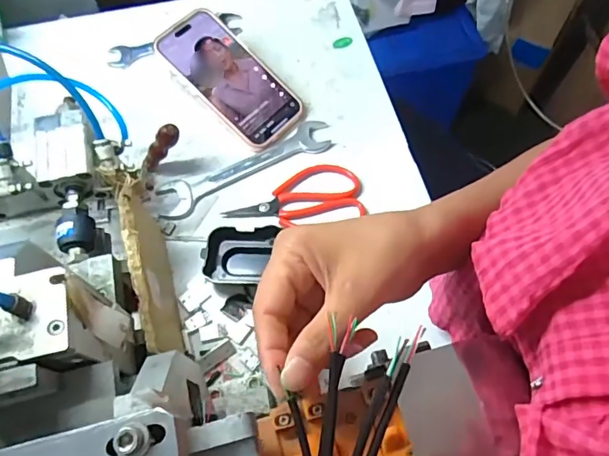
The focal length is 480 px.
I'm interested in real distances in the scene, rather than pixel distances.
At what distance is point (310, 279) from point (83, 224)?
7.57 inches

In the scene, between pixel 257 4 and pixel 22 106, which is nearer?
pixel 22 106

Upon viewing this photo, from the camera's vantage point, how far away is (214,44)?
0.489 metres

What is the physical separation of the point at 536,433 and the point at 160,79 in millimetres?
445

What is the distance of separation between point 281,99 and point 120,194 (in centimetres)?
20.7

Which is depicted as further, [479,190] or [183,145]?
[183,145]

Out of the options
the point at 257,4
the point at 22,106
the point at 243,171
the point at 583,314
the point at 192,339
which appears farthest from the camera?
the point at 257,4

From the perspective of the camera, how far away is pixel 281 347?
236mm

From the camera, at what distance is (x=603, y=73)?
0.246 meters

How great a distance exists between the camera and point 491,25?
103.2 centimetres

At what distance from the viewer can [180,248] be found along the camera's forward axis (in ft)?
1.462

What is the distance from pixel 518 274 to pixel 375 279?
6.8cm

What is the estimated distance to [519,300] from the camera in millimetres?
223

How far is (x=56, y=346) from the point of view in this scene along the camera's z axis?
0.224 meters

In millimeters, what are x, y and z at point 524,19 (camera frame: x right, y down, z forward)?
(478, -453, 1018)

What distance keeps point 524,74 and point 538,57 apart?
1.80 inches

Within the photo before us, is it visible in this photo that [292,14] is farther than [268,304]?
Yes

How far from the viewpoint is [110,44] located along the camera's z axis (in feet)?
1.836

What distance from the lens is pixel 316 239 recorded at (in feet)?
0.813

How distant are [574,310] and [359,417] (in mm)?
122

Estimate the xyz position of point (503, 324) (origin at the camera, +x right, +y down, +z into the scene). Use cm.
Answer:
(9.8, 4.7, 23.0)

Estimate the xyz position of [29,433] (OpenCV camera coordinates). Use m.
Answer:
(-0.128, 0.096, 0.232)

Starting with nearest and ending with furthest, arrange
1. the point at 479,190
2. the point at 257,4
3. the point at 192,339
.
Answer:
the point at 479,190 → the point at 192,339 → the point at 257,4
